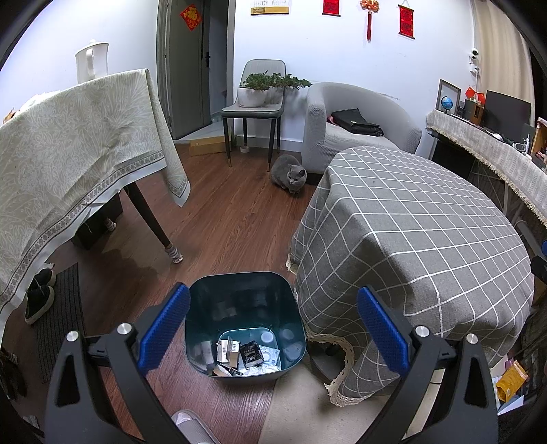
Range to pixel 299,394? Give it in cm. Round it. Roughly 45 cm.
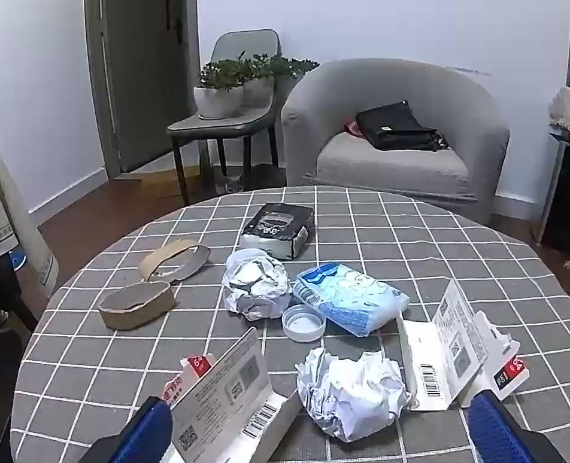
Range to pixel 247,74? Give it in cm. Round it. Roughly 144 cm.
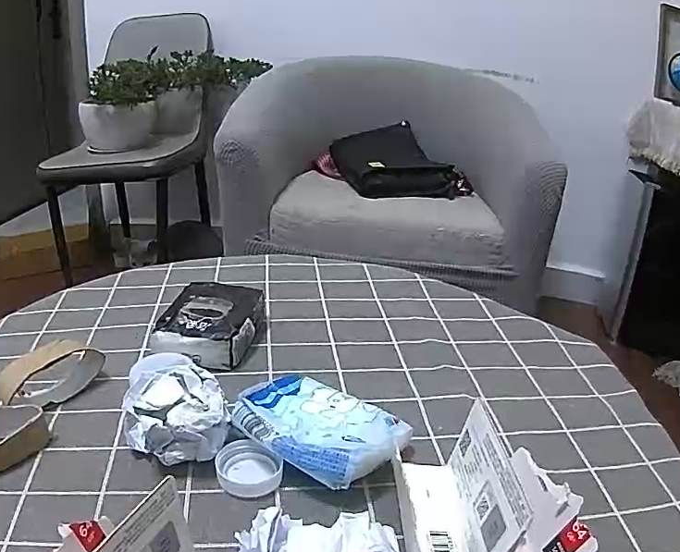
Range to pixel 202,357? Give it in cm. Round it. Roughly 32 cm.
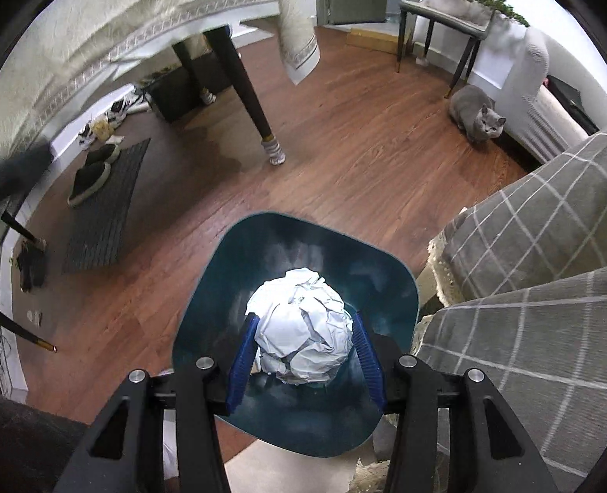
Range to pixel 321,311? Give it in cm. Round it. Roughly 11 cm.
